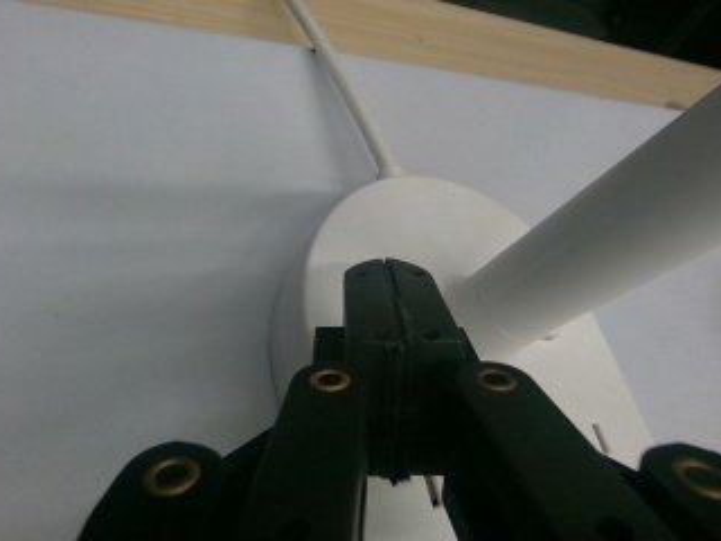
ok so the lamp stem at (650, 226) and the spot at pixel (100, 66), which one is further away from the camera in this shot Comparing the spot at pixel (100, 66) and the lamp stem at (650, 226), the more distant object is the spot at pixel (100, 66).
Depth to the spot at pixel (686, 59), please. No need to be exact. The camera is separated from the spot at pixel (686, 59) by 121 centimetres.
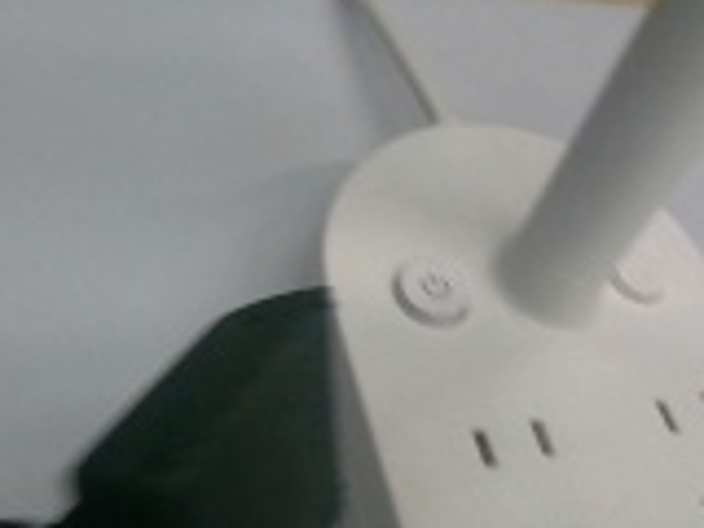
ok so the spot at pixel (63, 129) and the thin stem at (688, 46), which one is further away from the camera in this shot Comparing the thin stem at (688, 46) and the spot at pixel (63, 129), the more distant object is the spot at pixel (63, 129).
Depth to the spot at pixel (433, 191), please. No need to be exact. The camera is separated from the spot at pixel (433, 191) by 22 centimetres.
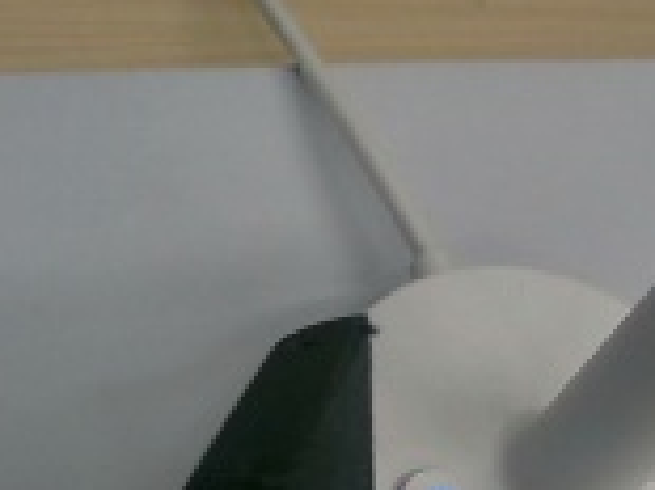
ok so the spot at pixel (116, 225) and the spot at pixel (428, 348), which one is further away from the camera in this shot Comparing the spot at pixel (428, 348) and the spot at pixel (116, 225), the more distant object is the spot at pixel (116, 225).
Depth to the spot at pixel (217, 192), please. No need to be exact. The camera is separated from the spot at pixel (217, 192) by 23 centimetres.
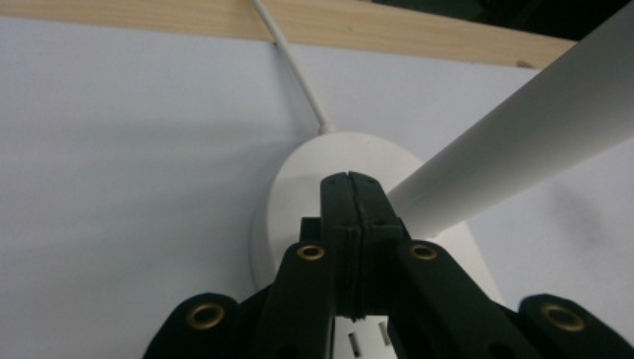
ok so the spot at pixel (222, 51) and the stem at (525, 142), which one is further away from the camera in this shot Comparing the stem at (525, 142) and the spot at pixel (222, 51), the more distant object is the spot at pixel (222, 51).
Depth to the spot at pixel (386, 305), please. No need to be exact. The camera is separated from the spot at pixel (386, 305) by 8 centimetres.
